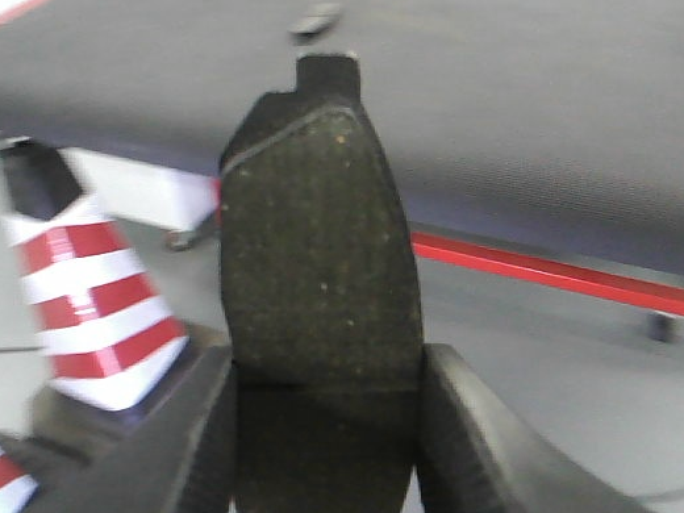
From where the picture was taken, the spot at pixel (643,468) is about 1265 millimetres away.
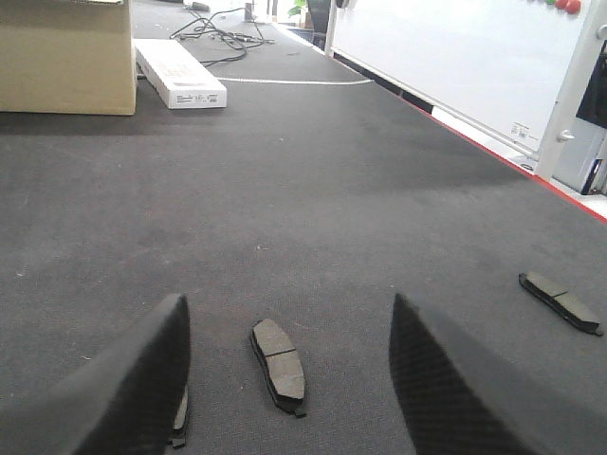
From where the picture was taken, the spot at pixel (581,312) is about 554 millimetres away.
